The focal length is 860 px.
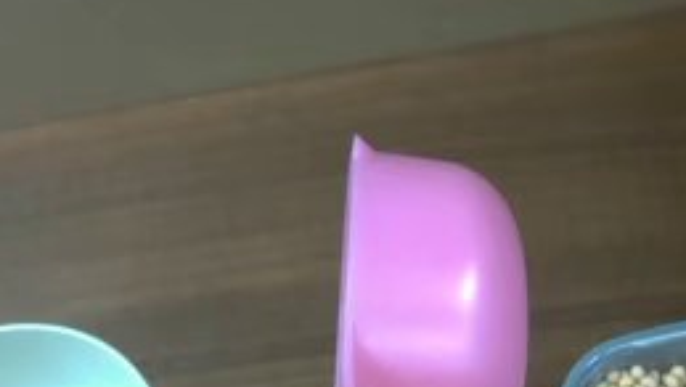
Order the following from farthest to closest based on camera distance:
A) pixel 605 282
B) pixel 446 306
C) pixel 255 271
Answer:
1. pixel 255 271
2. pixel 605 282
3. pixel 446 306

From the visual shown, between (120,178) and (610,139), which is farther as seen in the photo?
(120,178)

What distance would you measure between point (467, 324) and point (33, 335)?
0.33 metres

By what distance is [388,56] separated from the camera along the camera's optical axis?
0.62m

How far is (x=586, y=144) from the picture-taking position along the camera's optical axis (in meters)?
0.54

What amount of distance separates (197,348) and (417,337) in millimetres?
408

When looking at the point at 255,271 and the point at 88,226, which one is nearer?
the point at 255,271

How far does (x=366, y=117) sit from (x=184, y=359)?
205 mm

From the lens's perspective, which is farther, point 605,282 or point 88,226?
point 88,226

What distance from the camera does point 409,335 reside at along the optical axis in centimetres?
10.2

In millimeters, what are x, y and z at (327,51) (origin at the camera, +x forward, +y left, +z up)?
(613, 10, 98)

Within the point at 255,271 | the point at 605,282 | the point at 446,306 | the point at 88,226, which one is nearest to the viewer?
the point at 446,306

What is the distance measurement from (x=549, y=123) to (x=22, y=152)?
0.37m

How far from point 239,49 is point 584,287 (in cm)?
28.9

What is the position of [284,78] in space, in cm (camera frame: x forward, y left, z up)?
(62.9, 4.0, 8.1)

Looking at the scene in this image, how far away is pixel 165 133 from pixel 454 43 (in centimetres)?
21.2

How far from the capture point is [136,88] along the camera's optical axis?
628 mm

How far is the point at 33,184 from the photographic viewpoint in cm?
60.6

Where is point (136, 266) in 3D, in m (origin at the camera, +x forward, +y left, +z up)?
(0.540, 0.127, -0.046)

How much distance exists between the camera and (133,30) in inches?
23.28

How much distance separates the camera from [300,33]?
1.970 ft

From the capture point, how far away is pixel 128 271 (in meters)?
0.54

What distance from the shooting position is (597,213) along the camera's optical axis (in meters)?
0.50
